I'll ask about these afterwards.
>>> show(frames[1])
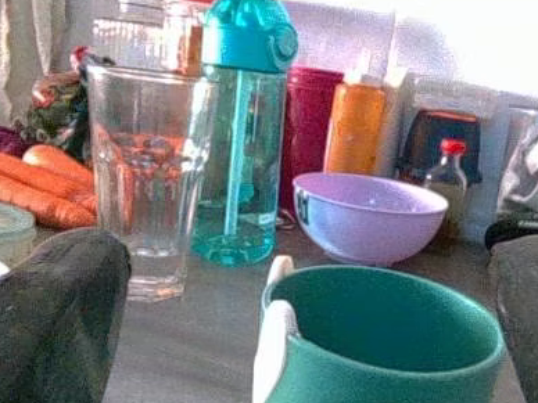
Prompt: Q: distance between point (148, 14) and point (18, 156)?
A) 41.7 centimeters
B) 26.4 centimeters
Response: B

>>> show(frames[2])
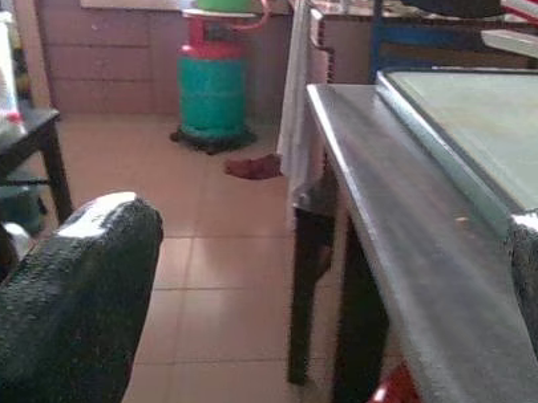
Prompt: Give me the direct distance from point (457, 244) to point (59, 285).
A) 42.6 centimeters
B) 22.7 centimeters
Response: B

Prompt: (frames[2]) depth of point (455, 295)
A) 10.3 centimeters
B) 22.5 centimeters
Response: B

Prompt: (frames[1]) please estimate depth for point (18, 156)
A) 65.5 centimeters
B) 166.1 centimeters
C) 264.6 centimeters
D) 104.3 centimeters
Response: A

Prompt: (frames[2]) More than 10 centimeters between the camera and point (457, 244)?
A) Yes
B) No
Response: A

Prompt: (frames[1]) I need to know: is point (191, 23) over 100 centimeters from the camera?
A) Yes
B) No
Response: B

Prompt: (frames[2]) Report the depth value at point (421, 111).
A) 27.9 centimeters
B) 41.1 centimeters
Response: B

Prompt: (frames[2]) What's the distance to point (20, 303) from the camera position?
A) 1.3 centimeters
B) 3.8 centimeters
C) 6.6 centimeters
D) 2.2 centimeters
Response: C

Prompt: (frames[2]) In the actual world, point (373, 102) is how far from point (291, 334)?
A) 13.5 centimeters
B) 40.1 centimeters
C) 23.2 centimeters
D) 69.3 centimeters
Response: D

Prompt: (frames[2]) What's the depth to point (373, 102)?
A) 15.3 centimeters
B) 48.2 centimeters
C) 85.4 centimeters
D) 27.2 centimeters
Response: B

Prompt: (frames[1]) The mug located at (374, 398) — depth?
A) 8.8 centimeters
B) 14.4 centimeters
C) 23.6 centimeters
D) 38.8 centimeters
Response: B

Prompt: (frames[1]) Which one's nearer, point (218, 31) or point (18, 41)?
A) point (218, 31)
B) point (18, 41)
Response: A

